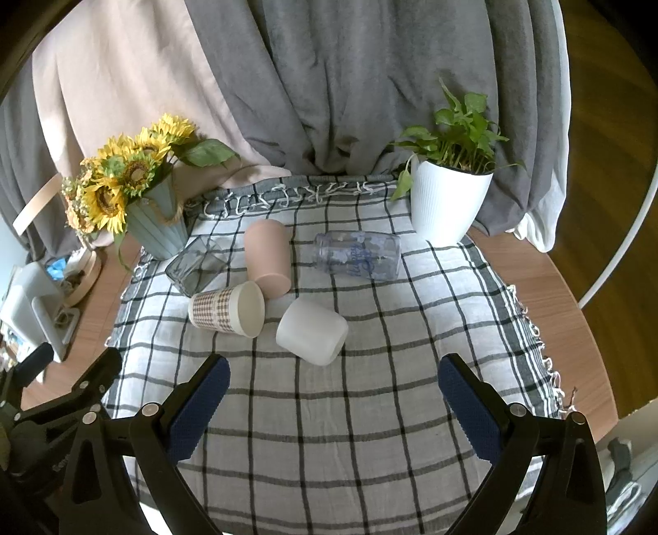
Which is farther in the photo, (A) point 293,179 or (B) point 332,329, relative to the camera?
(A) point 293,179

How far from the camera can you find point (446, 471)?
0.20 metres

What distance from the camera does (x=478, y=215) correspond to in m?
0.45

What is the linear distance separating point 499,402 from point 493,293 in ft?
1.13

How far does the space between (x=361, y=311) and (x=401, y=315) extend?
0.181 ft

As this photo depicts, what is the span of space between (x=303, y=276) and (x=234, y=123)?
1.295 feet

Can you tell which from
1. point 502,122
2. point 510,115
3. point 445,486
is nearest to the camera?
point 445,486

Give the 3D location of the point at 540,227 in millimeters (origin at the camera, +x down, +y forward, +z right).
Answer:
(-121, 404, 455)

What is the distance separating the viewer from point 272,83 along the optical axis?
1.073 feet

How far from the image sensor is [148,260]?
17.73 inches

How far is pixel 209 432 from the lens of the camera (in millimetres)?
242

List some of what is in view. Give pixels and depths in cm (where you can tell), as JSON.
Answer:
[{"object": "white plant pot", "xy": [447, 205], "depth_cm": 35.4}, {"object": "checkered paper cup", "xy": [226, 310], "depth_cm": 28.5}, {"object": "clear printed glass", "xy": [357, 255]}, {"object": "dark glass tumbler", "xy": [193, 267]}, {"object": "pink cup", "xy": [267, 257], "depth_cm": 34.3}, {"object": "white cup", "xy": [313, 331], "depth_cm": 26.6}]

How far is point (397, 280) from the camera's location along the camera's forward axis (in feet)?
1.24

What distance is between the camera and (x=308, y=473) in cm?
21.4

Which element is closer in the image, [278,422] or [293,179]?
[278,422]

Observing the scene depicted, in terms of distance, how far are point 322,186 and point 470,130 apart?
0.33m

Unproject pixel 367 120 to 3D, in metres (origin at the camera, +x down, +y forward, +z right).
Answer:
(-0.286, 0.378, 0.062)

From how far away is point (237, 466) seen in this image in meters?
0.22
